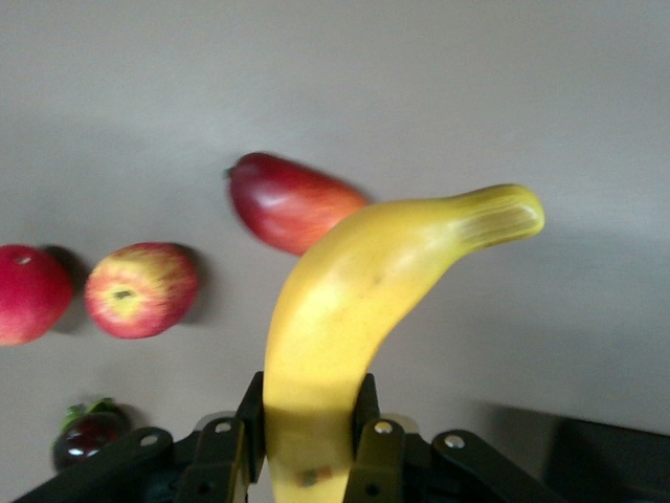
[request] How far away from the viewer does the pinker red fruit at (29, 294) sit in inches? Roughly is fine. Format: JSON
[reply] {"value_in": 12}
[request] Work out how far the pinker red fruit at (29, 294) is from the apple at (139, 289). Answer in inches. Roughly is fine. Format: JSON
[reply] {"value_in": 4}
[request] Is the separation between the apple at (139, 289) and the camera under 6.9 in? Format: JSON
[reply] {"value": false}
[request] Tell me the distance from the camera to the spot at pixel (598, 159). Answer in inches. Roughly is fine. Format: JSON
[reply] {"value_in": 12}
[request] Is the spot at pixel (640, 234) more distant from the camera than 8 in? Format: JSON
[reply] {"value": true}
